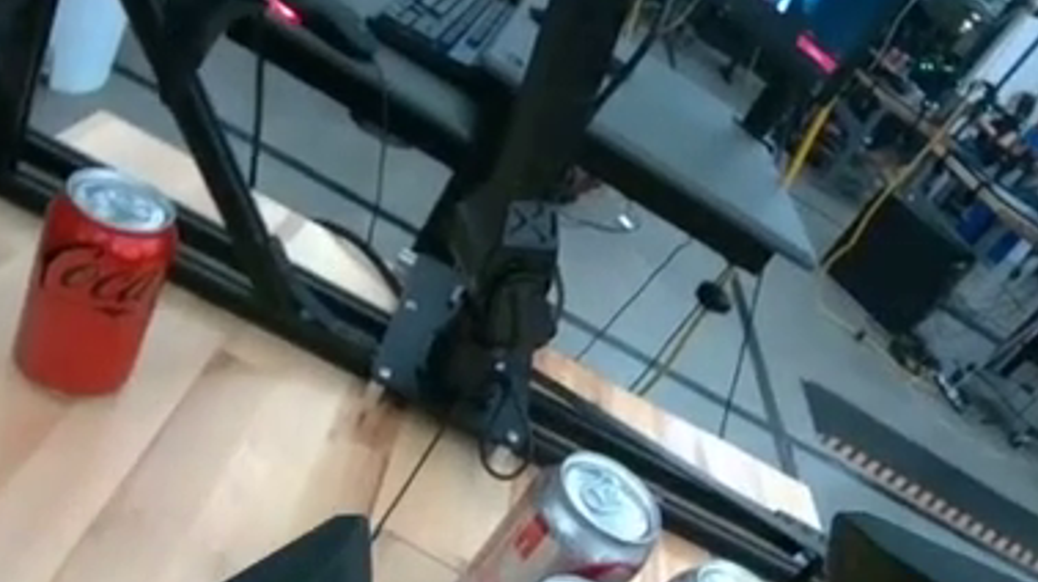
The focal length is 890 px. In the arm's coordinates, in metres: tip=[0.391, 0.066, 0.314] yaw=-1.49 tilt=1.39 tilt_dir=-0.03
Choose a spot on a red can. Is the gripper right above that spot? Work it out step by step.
Red can: at (108, 237)
Going straight down, the gripper lands: below the image
Offset right in the image ≈ -0.145 m
Offset up in the image ≈ 0.341 m
Image right, in the arm's axes = (cos(yaw), sin(yaw)) = (cos(-1.49), sin(-1.49)) = (0.081, -0.997)
Image up, in the arm's axes = (-sin(yaw), cos(yaw)) = (0.997, 0.081)
Move = offset right * image right + offset up * image up = -0.145 * (0.081, -0.997) + 0.341 * (0.997, 0.081) = (0.328, 0.172) m
New position = tip + move = (0.391, 0.066) + (0.328, 0.172) = (0.719, 0.238) m
Length of the move = sqrt(0.328^2 + 0.172^2) = 0.370 m
Lined up (within 0.02 m)? 0.370 >= 0.02, so no
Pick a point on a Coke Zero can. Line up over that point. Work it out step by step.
Coke Zero can: at (578, 528)
Going straight down, the gripper lands: below the image
Offset right in the image ≈ 0.102 m
Offset up in the image ≈ 0.213 m
Image right, in the arm's axes = (cos(yaw), sin(yaw)) = (cos(-1.49), sin(-1.49)) = (0.081, -0.997)
Image up, in the arm's axes = (-sin(yaw), cos(yaw)) = (0.997, 0.081)
Move = offset right * image right + offset up * image up = 0.102 * (0.081, -0.997) + 0.213 * (0.997, 0.081) = (0.221, -0.084) m
New position = tip + move = (0.391, 0.066) + (0.221, -0.084) = (0.612, -0.018) m
Length of the move = sqrt(0.221^2 + (-0.084)^2) = 0.236 m
Lined up to begin with (within 0.02 m)? 0.236 >= 0.02, so no
